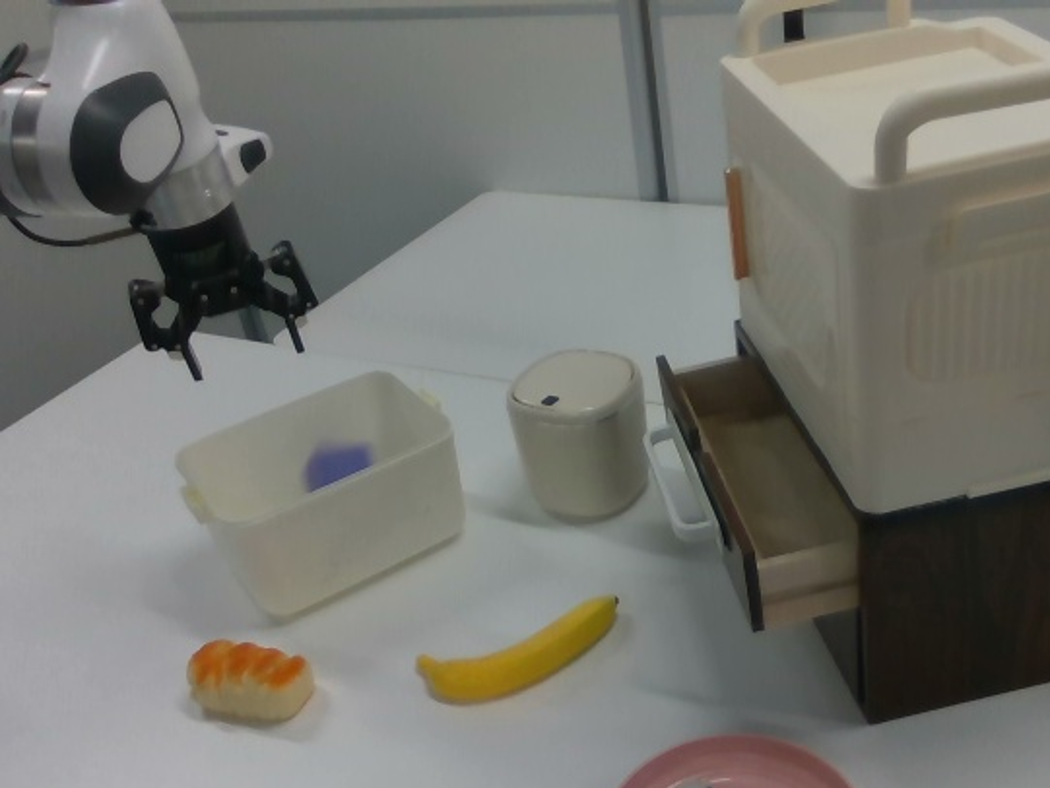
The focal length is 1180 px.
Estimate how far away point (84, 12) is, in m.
0.82
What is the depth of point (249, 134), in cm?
98.4
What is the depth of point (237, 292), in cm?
102.0
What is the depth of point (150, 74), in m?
0.85
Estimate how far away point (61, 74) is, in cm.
80.9
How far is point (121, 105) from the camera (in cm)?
81.3
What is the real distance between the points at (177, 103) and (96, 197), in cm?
11.5
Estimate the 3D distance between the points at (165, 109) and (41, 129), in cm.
9.0
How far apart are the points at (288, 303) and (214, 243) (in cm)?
10.7
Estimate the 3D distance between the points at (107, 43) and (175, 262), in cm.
19.5
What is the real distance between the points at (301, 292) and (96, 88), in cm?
27.3
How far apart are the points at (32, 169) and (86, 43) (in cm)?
9.7
